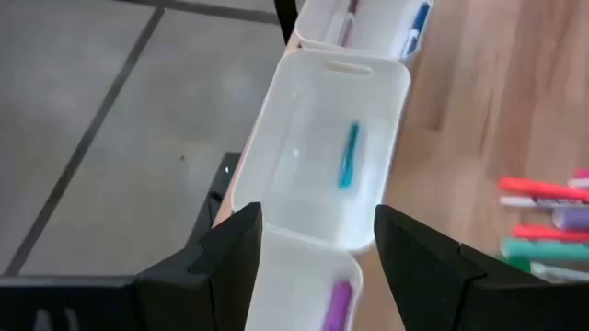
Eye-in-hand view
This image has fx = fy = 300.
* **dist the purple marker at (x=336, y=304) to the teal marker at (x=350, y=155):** 16cm
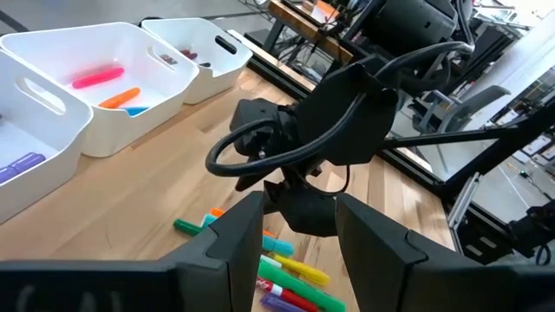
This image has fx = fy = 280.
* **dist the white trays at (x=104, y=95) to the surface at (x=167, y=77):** 10cm
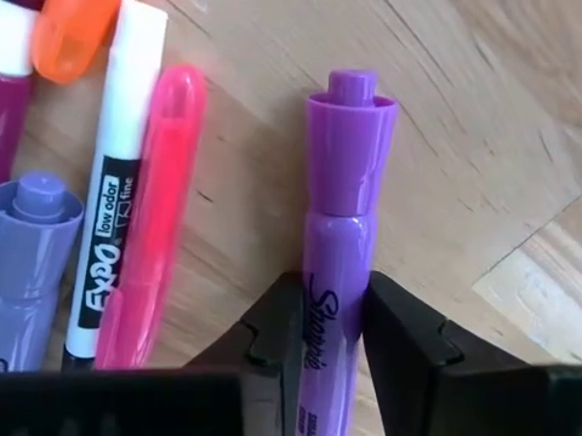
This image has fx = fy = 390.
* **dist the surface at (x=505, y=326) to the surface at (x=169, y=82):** 11cm
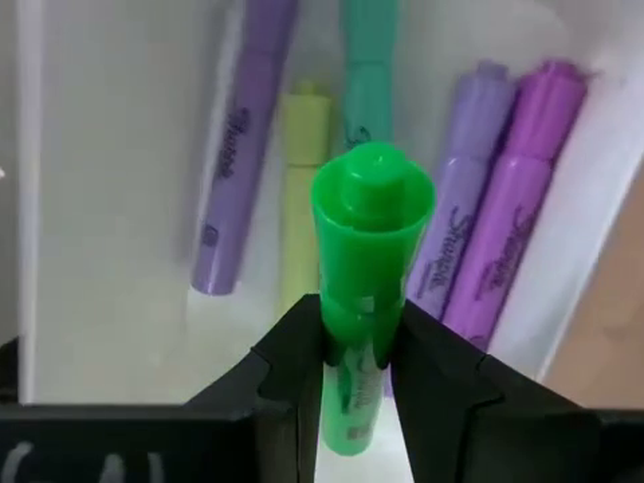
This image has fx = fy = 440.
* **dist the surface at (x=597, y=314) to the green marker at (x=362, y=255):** 13cm
